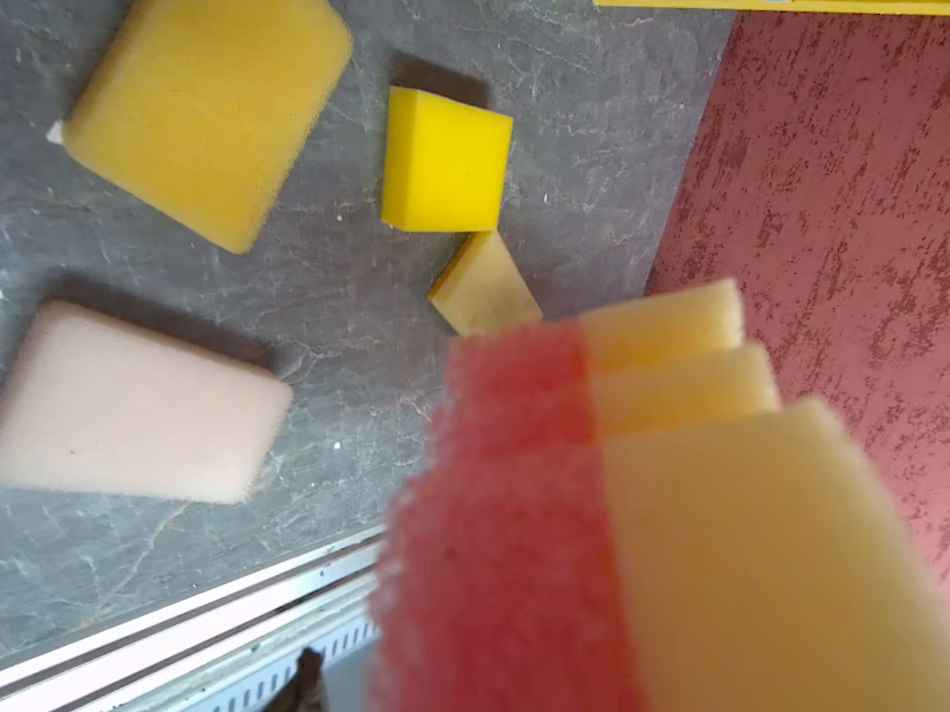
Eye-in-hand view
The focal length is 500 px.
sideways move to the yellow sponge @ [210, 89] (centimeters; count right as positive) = -11.6
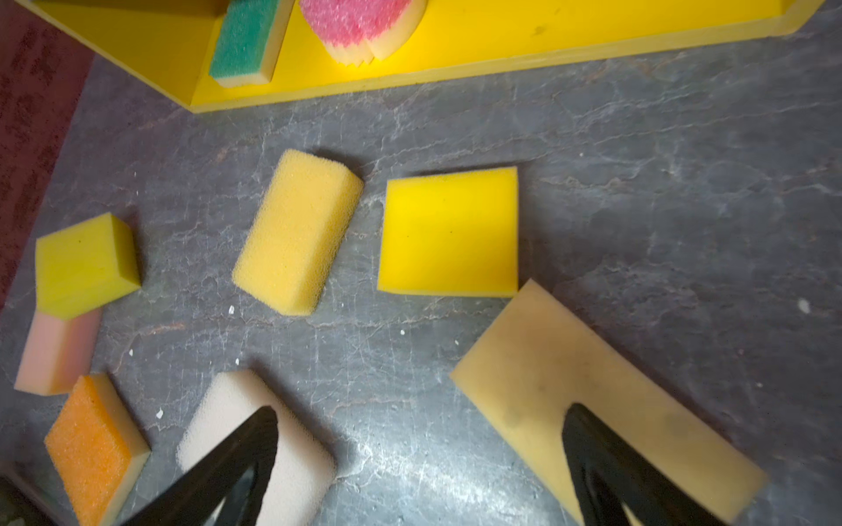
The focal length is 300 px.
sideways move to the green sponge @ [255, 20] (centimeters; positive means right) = -15.0
